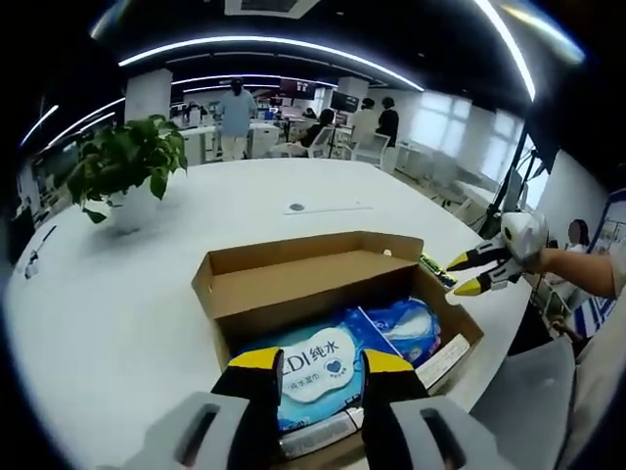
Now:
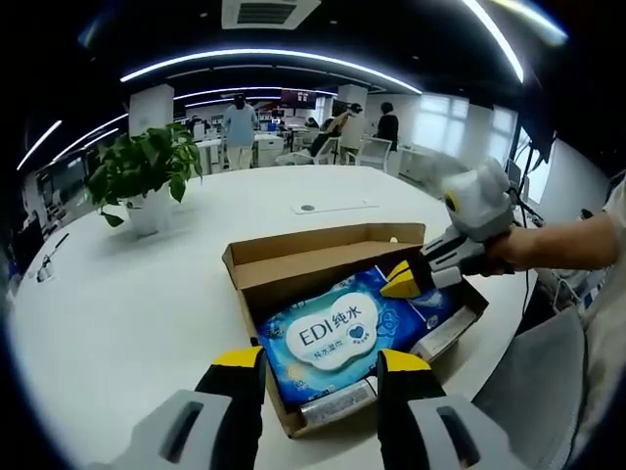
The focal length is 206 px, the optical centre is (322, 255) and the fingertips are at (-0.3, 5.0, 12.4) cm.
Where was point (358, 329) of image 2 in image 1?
[335, 363]
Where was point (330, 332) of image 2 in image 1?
[307, 364]
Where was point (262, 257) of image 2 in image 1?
[243, 266]
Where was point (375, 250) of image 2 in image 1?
[365, 267]
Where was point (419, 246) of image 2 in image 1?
[414, 265]
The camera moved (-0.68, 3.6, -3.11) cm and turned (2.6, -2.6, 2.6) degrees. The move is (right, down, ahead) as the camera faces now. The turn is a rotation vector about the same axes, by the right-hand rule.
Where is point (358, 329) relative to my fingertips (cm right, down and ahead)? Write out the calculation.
In image 1: (335, 363)
Lens distortion: too large to triangulate
Depth by eye ~ 21.8 cm
Right of the camera ~ 3.9 cm
Down from the camera ~ 8.2 cm
From the fingertips = (right, down, depth) - fingertips = (3.9, 8.2, 21.8) - (-0.3, 5.0, 12.4) = (4.2, 3.2, 9.4) cm
Between the fingers? no
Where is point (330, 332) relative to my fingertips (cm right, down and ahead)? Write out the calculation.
In image 1: (307, 364)
Lens distortion: too large to triangulate
Depth by eye ~ 21.6 cm
Right of the camera ~ 0.8 cm
Down from the camera ~ 8.4 cm
From the fingertips = (right, down, depth) - fingertips = (0.8, 8.4, 21.6) - (-0.3, 5.0, 12.4) = (1.1, 3.4, 9.2) cm
Between the fingers? no
